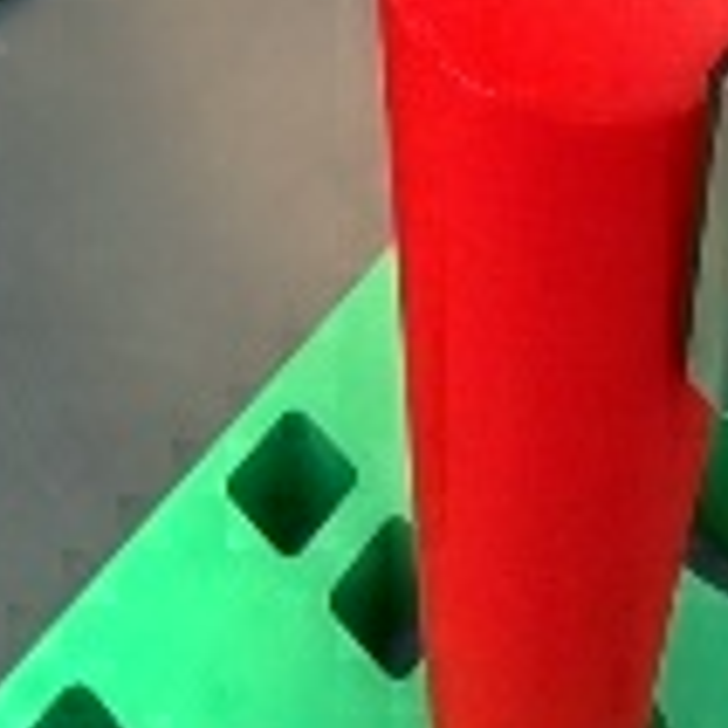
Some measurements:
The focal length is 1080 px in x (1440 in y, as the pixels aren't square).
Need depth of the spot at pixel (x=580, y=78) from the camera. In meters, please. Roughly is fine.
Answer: 0.11 meters
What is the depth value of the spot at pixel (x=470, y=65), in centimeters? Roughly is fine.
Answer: 11 centimeters
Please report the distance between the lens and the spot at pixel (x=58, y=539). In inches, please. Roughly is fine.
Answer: 14 inches
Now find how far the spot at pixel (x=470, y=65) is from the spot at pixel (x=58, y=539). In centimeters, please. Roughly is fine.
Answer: 27 centimeters
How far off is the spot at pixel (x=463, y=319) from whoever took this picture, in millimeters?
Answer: 132 millimeters
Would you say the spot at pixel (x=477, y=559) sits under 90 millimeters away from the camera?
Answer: no
